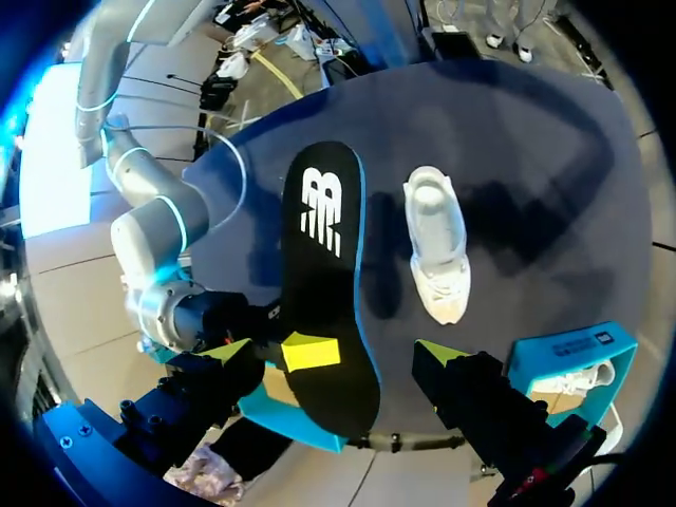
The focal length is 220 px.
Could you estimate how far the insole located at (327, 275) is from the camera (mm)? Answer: Looks like 147 millimeters.
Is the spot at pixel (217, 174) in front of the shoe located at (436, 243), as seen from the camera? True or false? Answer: False
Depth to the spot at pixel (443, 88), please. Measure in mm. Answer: Looks like 333 millimeters.
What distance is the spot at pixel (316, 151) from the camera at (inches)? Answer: It's 5.6 inches away.
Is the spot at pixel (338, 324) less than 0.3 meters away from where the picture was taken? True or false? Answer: True
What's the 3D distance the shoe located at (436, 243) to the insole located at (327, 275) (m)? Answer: It comes to 0.231 meters.
